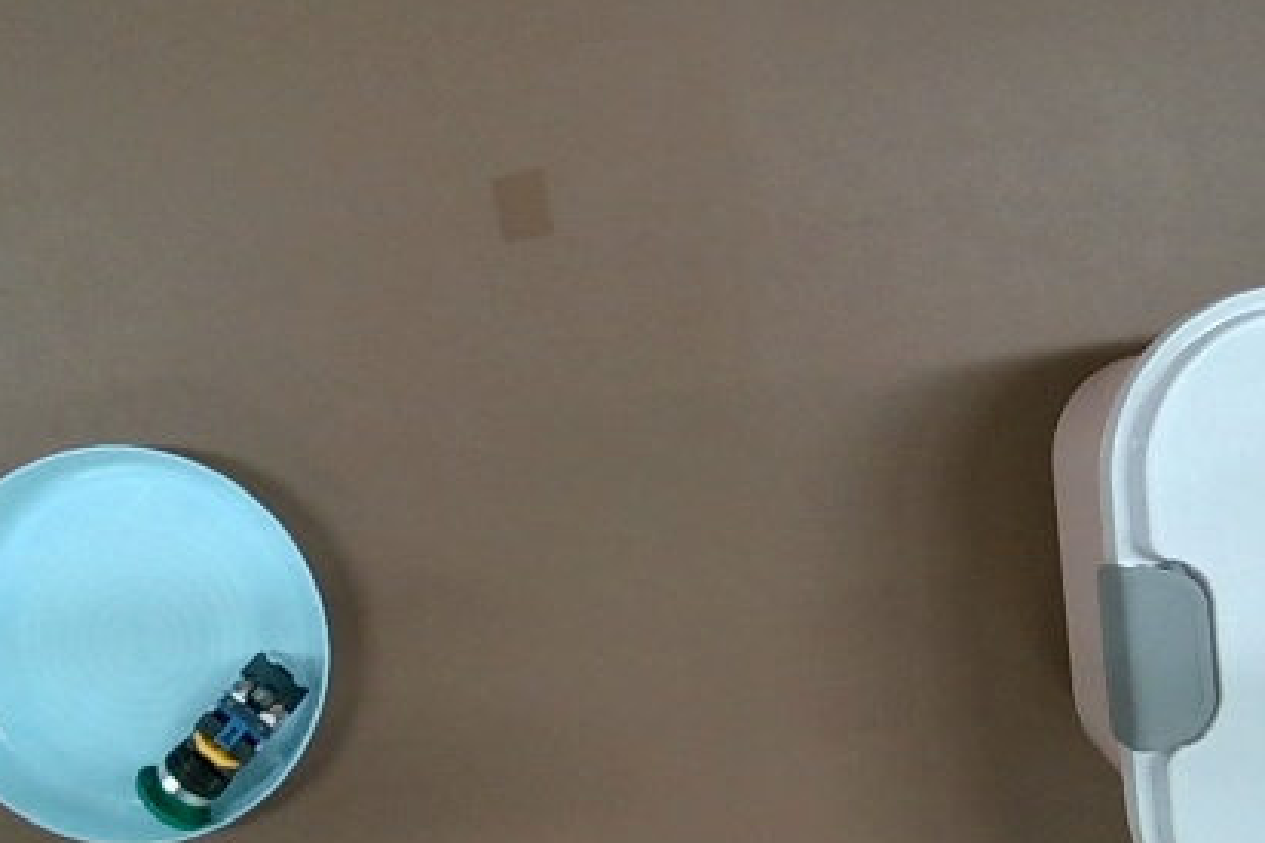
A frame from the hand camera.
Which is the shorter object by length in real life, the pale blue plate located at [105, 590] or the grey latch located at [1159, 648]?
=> The grey latch.
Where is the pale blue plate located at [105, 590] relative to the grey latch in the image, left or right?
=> Left.
